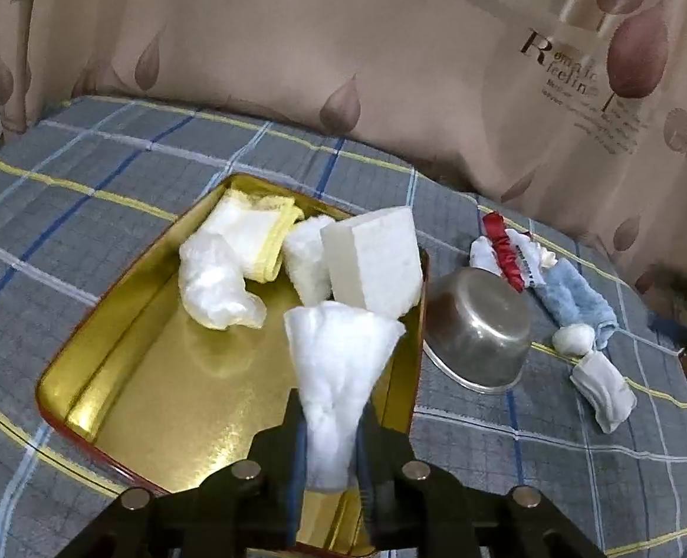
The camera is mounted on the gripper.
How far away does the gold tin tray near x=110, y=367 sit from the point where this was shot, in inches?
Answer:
approximately 7 in
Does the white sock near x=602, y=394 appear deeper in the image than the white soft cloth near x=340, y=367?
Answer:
yes
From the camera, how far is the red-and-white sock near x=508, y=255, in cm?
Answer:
approximately 36 cm
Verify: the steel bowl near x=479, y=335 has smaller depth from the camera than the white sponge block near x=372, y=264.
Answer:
no
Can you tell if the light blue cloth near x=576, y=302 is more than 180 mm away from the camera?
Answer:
yes
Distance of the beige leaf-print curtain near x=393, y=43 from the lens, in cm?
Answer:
approximately 39 cm
